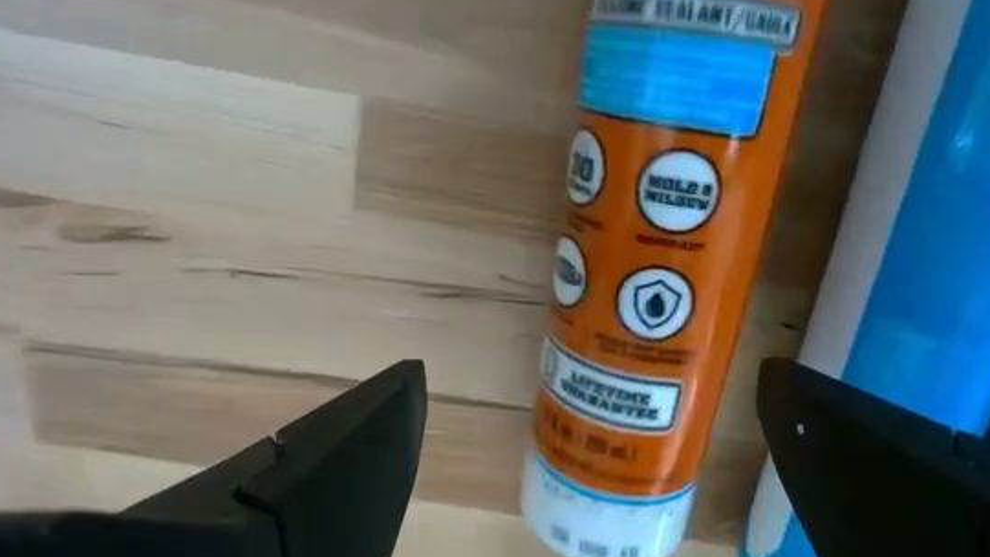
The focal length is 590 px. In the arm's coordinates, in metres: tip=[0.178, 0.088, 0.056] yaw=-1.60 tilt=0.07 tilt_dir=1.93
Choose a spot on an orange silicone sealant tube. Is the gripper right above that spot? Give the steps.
Orange silicone sealant tube: pixel (705, 19)
Going straight down, the gripper lands at: (601, 322)
Gap right in the image ≈ 0.017 m
Gap up in the image ≈ 0.063 m
Image right, in the arm's axes = (cos(yaw), sin(yaw)) = (cos(-1.60), sin(-1.60)) = (-0.029, -1.000)
Image up, in the arm's axes = (-sin(yaw), cos(yaw)) = (1.000, -0.029)
Move = gap right × image right + gap up × image up = 0.017 × (-0.029, -1.000) + 0.063 × (1.000, -0.029) = (0.063, -0.019) m
Target = tip + move = (0.178, 0.088) + (0.063, -0.019) = (0.241, 0.069) m
Length of the move = √(0.063² + (-0.019)²) = 0.066 m
Lined up (within 0.02 m)? 0.066 ≥ 0.02, so no
